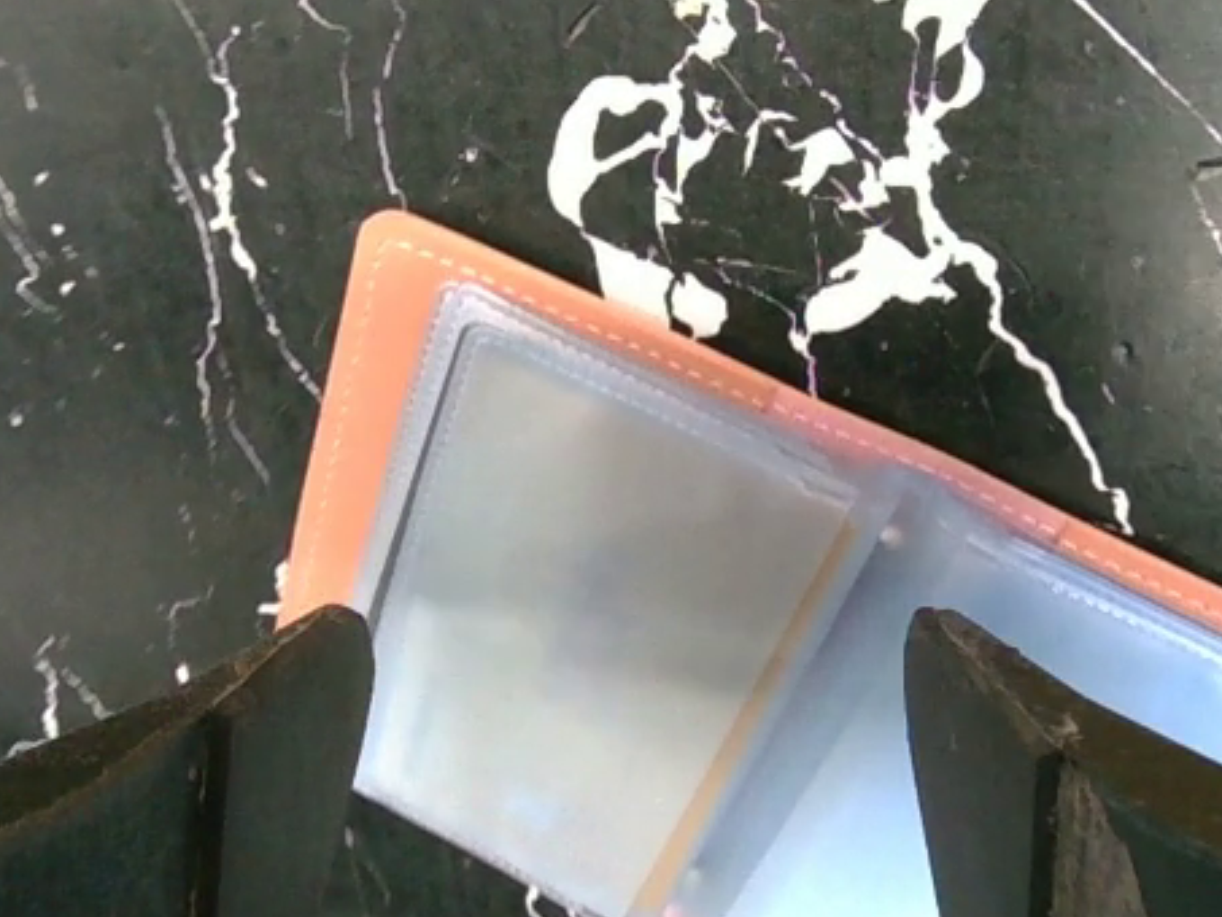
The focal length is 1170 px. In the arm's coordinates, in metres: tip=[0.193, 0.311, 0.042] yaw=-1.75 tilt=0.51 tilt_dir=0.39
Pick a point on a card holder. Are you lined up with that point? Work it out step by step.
Card holder: pixel (635, 546)
Where the gripper would land: (676, 558)
Offset right in the picture ≈ -0.006 m
Offset up in the picture ≈ 0.001 m
Picture right, in the arm's axes = (cos(yaw), sin(yaw)) = (cos(-1.75), sin(-1.75)) = (-0.178, -0.984)
Picture up, in the arm's axes = (-sin(yaw), cos(yaw)) = (0.984, -0.178)
Move = offset right × picture right + offset up × picture up = -0.006 × (-0.178, -0.984) + 0.001 × (0.984, -0.178) = (0.002, 0.006) m
Goal = tip + move = (0.193, 0.311) + (0.002, 0.006) = (0.195, 0.317) m
Length of the move = √(0.002² + 0.006²) = 0.006 m
Lined up (within 0.02 m)? 0.006 < 0.02, so yes
